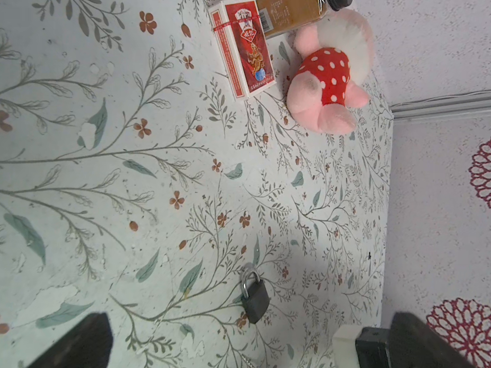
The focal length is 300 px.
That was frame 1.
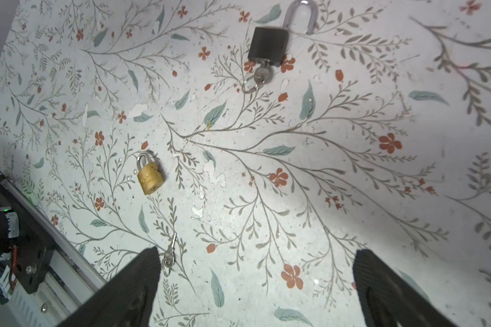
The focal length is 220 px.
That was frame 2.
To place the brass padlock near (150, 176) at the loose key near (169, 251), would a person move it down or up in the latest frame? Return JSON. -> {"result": "down"}
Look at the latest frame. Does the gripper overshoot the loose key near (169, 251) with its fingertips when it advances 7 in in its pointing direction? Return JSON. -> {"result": true}
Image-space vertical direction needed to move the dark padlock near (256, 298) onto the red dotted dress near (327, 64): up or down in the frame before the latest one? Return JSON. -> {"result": "up"}
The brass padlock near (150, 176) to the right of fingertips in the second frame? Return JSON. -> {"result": false}
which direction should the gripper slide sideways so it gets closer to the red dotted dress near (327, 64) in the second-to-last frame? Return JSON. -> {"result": "right"}
